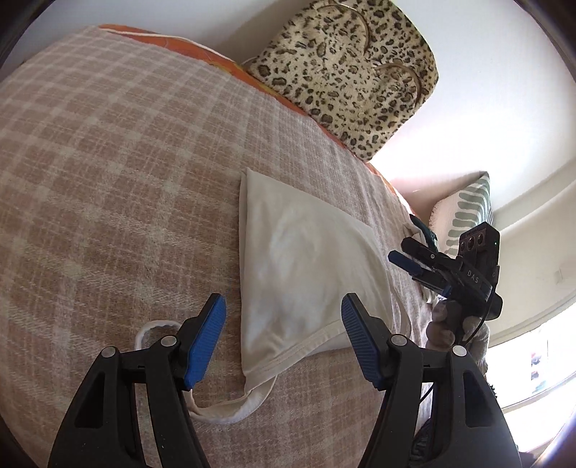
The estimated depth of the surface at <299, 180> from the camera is 9.8in.
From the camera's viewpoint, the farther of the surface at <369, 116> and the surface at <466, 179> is the surface at <466, 179>.
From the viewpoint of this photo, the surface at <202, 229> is 5.8in away.
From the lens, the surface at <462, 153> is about 21.4in away.
